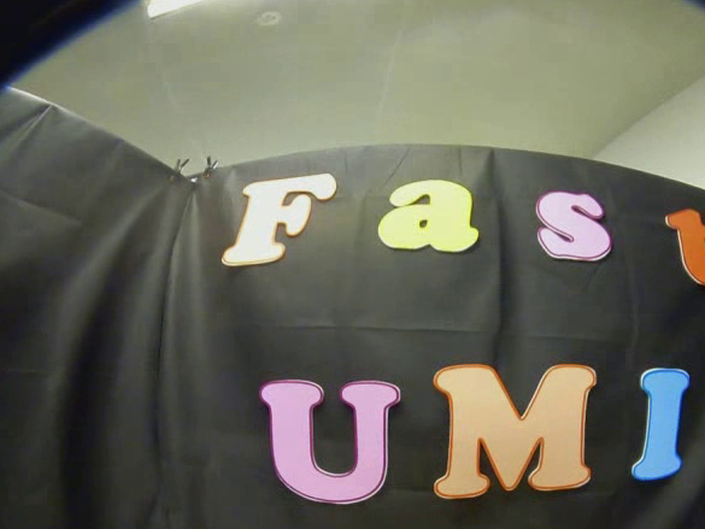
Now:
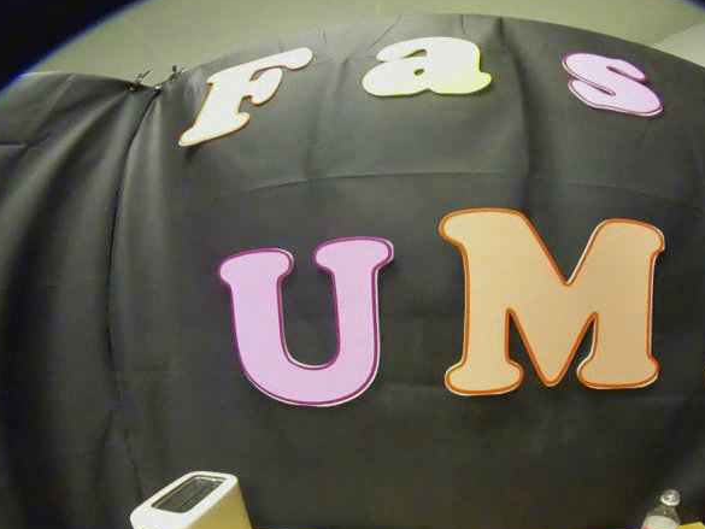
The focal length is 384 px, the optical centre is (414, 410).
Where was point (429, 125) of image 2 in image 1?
[429, 284]
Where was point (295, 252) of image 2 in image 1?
[325, 387]
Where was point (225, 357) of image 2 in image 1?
[262, 462]
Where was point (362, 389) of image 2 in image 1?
[372, 493]
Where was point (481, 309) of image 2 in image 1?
[460, 439]
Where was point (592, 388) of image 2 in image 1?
[540, 490]
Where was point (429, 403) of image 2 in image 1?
[421, 503]
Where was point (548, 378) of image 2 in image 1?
[507, 485]
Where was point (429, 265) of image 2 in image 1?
[425, 404]
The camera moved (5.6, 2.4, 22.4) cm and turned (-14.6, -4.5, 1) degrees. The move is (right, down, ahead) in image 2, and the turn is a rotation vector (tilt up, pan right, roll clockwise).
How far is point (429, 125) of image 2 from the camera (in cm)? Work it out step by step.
In image 1: (429, 284)
Lens distortion: too large to triangulate
Depth ≈ 43.7 cm
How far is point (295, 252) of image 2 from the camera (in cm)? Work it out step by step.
In image 1: (325, 387)
Lens distortion: too large to triangulate
Depth ≈ 52.4 cm
